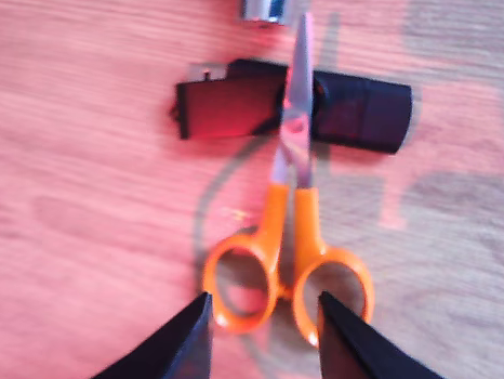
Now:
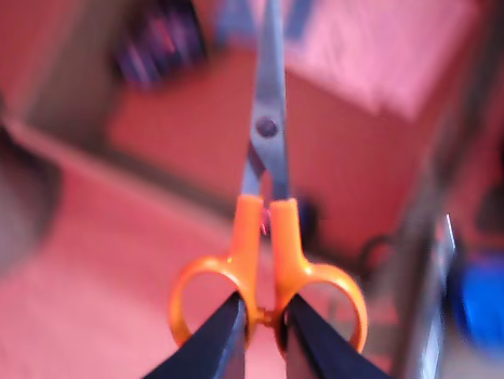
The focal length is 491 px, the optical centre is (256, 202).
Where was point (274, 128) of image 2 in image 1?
moved
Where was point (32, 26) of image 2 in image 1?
out of view
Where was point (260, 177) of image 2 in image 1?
moved
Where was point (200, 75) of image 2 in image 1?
out of view
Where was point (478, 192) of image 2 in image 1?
out of view
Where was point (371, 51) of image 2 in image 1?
out of view
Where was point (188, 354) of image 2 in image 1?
on the gripper
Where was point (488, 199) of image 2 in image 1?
out of view
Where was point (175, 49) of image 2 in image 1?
out of view
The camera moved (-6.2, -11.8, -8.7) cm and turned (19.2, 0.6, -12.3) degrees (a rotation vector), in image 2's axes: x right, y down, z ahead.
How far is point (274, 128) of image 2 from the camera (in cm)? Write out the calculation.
In image 1: it moved, so can't triangulate
Depth: about 12.5 cm
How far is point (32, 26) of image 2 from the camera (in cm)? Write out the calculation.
In image 1: out of view, so can't triangulate
Depth: about 36.9 cm
